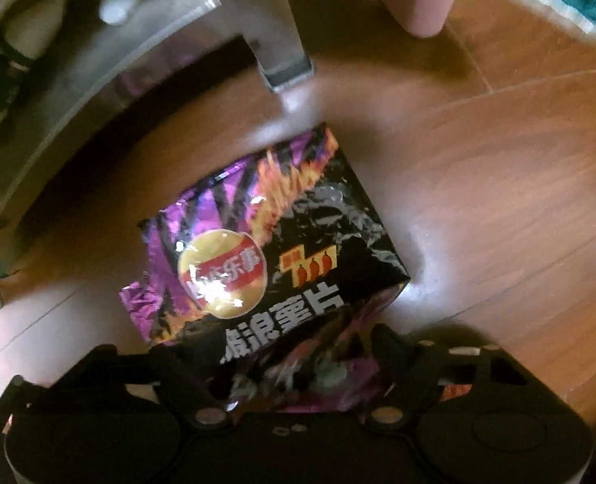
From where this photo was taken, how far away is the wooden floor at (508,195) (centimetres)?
18.3 cm
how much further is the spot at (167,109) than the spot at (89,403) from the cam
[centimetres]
17.0 cm
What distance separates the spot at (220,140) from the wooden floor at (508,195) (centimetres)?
22.1 cm
